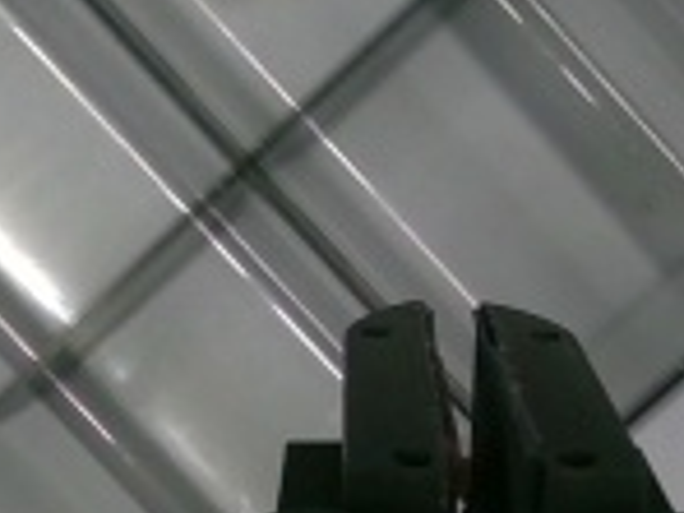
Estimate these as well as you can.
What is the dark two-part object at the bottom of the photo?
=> It is the gripper, with its two fingers pointing up into the view.
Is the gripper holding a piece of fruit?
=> No, no fruit is visible.
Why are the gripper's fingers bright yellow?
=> The gripper's fingers aren't yellow; they are black or very dark.
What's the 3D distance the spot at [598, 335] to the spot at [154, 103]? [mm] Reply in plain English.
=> The 3D distance between the spot at [598, 335] and the spot at [154, 103] comes to 85 millimeters.
